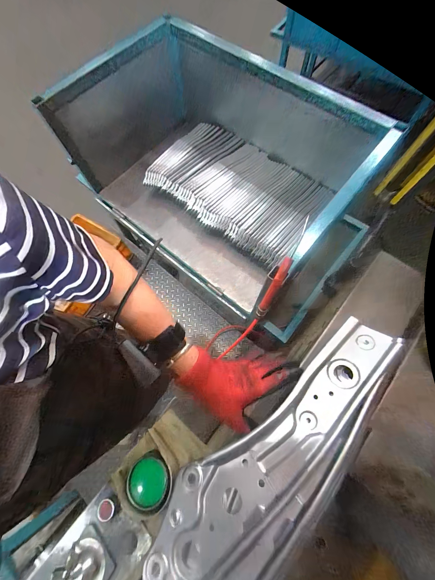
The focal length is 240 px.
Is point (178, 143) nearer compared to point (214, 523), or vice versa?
point (214, 523)

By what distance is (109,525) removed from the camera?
395mm

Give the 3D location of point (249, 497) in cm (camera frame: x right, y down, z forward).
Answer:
(4.2, 26.7, 30.9)

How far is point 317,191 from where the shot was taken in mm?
1013

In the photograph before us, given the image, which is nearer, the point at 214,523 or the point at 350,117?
the point at 214,523

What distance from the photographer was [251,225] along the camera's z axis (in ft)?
3.021

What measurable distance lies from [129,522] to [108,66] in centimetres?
136.8

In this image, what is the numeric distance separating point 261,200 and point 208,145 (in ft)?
1.349

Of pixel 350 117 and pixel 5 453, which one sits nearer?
pixel 5 453

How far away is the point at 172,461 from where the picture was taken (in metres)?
0.410

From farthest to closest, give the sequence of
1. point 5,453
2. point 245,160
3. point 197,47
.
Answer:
point 245,160 → point 197,47 → point 5,453

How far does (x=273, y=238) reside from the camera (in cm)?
90.2

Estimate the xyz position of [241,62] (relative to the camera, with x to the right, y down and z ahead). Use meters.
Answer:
(0.086, -0.808, 0.848)

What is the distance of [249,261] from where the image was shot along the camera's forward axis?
95.9 centimetres

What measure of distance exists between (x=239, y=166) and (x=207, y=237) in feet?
1.141

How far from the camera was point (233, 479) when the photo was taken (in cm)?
32.4

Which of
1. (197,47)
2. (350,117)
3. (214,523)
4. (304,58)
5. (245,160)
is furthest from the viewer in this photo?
(304,58)

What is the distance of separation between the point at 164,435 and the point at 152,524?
121 millimetres

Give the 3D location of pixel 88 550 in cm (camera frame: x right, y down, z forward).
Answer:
(-20.6, 41.6, 38.2)

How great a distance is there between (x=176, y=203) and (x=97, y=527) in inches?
39.50

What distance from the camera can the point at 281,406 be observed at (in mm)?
342

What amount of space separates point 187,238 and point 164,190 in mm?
231

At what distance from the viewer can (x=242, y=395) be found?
336 millimetres
